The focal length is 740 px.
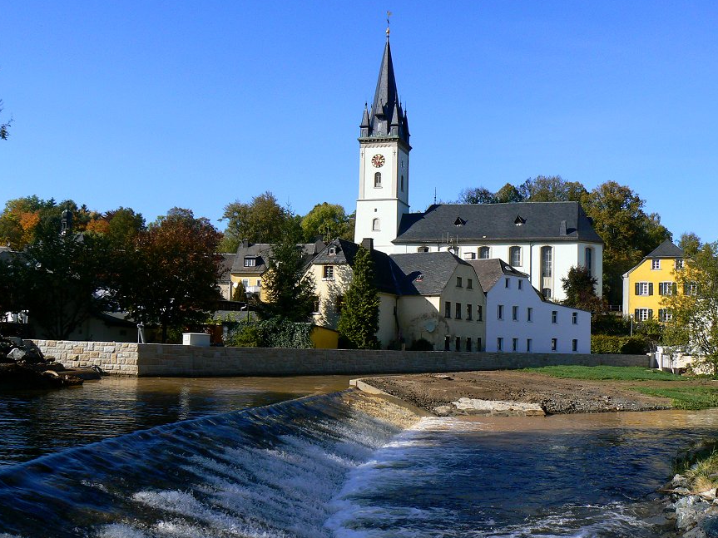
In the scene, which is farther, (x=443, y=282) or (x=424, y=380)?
(x=443, y=282)

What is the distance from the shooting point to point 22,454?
10048mm

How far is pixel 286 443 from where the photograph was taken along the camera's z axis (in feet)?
46.3

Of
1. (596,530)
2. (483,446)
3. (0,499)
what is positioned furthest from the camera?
(483,446)

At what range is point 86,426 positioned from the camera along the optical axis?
12898mm

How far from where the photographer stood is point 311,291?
51687 mm

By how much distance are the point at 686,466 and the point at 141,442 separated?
32.8ft

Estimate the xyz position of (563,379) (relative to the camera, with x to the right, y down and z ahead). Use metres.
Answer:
(10.29, 5.57, 37.27)

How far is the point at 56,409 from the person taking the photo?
609 inches

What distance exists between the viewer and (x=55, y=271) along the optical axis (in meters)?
35.4

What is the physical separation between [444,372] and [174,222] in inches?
729

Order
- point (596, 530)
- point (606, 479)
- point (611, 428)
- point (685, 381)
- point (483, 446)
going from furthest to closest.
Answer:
point (685, 381)
point (611, 428)
point (483, 446)
point (606, 479)
point (596, 530)

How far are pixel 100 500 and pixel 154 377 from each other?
1929cm

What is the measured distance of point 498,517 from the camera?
11.0 m

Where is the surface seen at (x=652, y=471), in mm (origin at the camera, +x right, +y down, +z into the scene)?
(5824, 4010, 14661)

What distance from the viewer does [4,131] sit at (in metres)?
28.0

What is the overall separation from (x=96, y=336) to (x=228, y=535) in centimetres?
3301

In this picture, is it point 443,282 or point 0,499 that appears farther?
point 443,282

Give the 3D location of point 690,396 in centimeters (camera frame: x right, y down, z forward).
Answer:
(1318, 506, 2939)

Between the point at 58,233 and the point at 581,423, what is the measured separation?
89.9 ft

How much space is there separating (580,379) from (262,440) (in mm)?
27781

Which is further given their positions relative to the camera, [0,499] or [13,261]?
[13,261]

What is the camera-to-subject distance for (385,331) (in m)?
51.7
